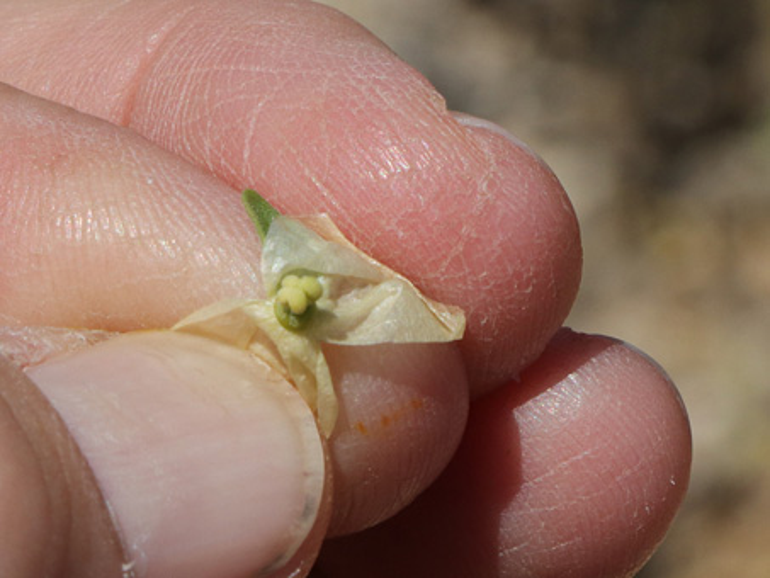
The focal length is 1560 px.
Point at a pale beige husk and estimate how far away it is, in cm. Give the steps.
Position in the image: (337, 313)
Edges: (174, 327), (459, 310)
Size in pixels = √((459 - 174)² + (327 - 310)²) = 286 px
Real size ≈ 1.8 cm
Depth = focal length × real size / size in pixels = 1560 × 1.8 / 286 = 9.8 cm
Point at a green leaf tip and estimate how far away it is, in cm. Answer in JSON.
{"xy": [259, 211], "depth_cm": 10.0}
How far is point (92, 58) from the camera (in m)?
0.13
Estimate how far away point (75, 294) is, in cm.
10.4
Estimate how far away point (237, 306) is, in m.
0.10
